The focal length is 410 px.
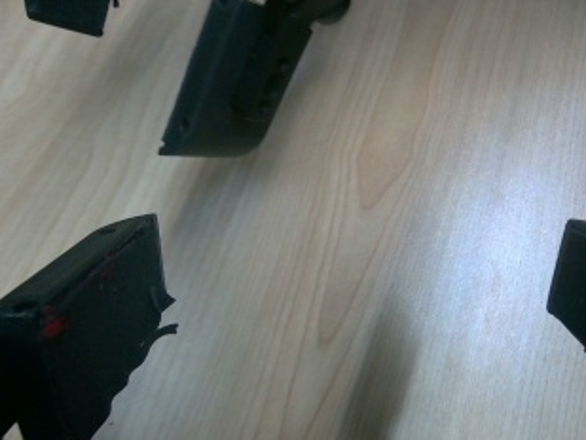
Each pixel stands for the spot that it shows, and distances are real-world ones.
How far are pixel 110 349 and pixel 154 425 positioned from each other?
10.1 centimetres

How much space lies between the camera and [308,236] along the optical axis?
6.83 inches

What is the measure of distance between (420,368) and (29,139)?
0.667 ft

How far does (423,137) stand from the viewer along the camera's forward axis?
18.5 cm

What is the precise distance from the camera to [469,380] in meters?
0.150

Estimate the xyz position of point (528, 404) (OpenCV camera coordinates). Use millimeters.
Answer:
(86, 68, 145)

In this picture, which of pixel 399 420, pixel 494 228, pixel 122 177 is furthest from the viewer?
pixel 122 177

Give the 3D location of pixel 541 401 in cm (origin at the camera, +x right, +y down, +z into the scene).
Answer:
(9.1, 6.7, 14.5)

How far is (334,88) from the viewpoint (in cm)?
19.7

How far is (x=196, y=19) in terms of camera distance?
0.717 ft

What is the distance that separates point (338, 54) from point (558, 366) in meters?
0.168

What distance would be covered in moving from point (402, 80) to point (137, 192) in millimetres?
135

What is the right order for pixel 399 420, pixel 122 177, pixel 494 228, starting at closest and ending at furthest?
pixel 399 420, pixel 494 228, pixel 122 177

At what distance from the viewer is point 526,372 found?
0.148m

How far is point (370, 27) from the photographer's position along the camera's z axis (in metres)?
0.208

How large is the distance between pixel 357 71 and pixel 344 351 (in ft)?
0.432

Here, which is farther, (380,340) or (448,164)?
(448,164)

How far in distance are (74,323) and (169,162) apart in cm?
13.6

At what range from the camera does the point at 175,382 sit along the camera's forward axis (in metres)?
0.159

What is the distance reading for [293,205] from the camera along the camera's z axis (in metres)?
0.179

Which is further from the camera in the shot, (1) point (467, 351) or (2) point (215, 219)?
(2) point (215, 219)

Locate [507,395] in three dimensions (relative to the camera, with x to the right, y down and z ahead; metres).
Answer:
(0.079, 0.065, 0.147)

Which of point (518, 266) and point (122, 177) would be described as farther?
point (122, 177)
